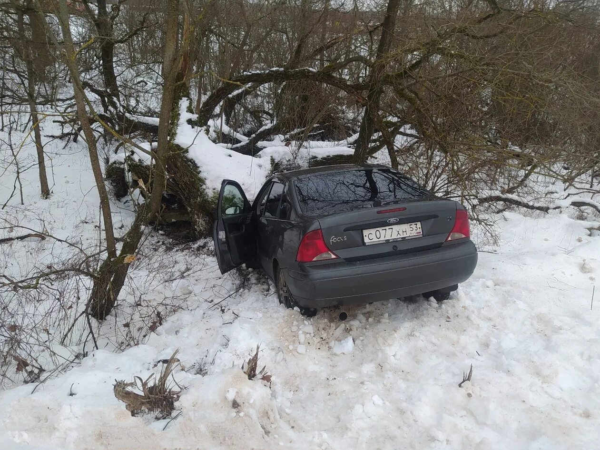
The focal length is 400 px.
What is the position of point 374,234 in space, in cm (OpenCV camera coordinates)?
(62, 8, 334)

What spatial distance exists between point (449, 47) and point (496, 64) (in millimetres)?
721

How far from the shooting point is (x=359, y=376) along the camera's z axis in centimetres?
311

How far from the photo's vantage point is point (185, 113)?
24.5 feet

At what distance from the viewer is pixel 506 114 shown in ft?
25.5

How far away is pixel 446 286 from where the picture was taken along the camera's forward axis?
11.6ft

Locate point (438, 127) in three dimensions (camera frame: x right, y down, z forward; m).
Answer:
(2.30, -1.62, 6.63)

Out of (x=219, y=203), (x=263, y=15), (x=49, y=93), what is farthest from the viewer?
(x=263, y=15)

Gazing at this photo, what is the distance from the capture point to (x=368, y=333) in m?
3.63

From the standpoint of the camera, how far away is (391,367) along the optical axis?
10.4ft

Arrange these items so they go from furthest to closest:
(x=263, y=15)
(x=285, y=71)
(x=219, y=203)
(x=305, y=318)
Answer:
1. (x=263, y=15)
2. (x=285, y=71)
3. (x=219, y=203)
4. (x=305, y=318)

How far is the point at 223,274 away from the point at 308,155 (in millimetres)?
3856

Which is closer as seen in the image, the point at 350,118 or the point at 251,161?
the point at 251,161

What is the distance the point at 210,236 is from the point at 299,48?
6.42 meters

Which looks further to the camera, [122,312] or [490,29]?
[490,29]

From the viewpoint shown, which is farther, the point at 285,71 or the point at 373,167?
the point at 285,71

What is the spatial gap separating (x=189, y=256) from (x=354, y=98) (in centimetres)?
481

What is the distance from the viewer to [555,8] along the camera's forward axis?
7.71 metres

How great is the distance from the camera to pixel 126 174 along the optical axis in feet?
24.0

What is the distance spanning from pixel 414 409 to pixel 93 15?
37.6 ft

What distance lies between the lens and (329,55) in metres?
11.0

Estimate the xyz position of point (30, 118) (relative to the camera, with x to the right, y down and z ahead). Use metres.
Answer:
(-3.77, -1.50, 5.63)

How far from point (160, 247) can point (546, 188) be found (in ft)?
29.8
